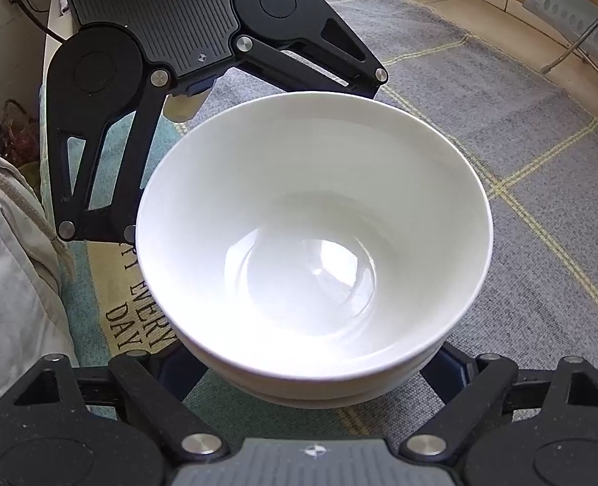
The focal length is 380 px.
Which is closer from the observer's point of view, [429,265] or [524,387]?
[524,387]

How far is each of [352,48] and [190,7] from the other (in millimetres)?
79

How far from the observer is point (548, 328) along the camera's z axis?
169 mm

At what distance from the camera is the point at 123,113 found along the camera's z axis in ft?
0.443

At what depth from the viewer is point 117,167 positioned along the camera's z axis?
26.5 cm

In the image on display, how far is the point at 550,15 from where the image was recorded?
0.259 meters

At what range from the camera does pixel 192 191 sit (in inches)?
4.97

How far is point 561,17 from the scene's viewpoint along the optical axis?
251mm

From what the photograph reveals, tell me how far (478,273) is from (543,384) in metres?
0.035

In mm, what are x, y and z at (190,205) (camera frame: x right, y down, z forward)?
(-37, -13, 125)

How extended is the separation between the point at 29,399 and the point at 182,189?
8.1 centimetres

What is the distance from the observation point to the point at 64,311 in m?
0.194

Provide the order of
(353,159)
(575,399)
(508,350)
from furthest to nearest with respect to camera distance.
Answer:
(508,350) → (353,159) → (575,399)

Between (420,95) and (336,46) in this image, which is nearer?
(336,46)

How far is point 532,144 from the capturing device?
0.241 meters

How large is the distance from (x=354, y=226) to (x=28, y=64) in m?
2.215

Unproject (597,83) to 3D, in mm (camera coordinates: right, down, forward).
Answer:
(316, -172, 286)

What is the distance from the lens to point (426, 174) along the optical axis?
0.417 feet

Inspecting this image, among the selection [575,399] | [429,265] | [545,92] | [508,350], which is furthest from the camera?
[545,92]

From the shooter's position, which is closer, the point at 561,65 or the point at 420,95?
the point at 420,95

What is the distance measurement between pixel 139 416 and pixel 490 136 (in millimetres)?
274

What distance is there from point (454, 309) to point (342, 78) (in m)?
0.131

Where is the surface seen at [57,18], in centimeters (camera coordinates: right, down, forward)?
(-49.2, -45.0, 55.1)
